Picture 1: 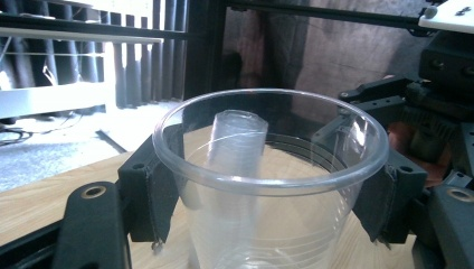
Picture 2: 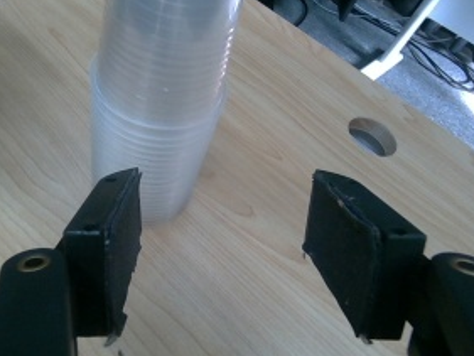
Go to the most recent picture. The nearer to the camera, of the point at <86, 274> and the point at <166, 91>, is the point at <86, 274>.
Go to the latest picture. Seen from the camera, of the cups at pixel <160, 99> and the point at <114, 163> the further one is the point at <114, 163>.
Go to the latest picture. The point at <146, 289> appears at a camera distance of 0.22 metres.
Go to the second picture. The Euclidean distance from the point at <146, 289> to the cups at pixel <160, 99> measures 0.12 metres.
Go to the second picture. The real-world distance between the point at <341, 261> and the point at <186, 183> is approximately 0.15 metres.
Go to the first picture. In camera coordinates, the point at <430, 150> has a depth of 0.21 metres.
